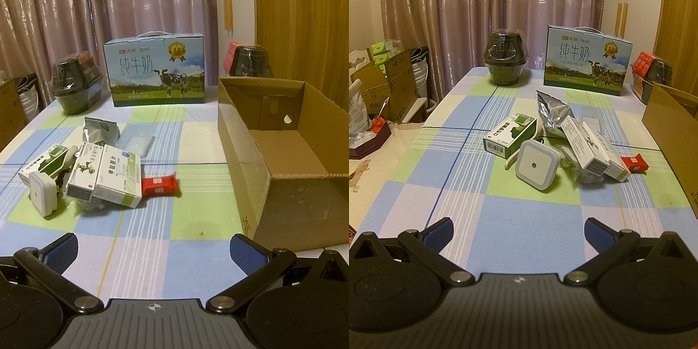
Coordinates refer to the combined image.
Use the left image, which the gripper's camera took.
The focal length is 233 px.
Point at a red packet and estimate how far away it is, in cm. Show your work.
Pixel: (158, 184)
Edge pixels: (141, 189), (178, 183)
Span in pixels = √((178 − 141)² + (189 − 183)²) = 37 px
Real span ≈ 5.8 cm
Depth = focal length × real span ÷ span in pixels = 233 × 5.8 ÷ 37 = 36.5 cm
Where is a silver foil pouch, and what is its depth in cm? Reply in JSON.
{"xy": [101, 128], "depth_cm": 48.1}
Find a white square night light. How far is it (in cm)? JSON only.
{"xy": [42, 194], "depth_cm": 33.2}
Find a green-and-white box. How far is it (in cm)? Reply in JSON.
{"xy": [44, 165], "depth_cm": 42.6}
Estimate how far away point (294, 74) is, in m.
0.67
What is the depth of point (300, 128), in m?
0.46
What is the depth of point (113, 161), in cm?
38.8
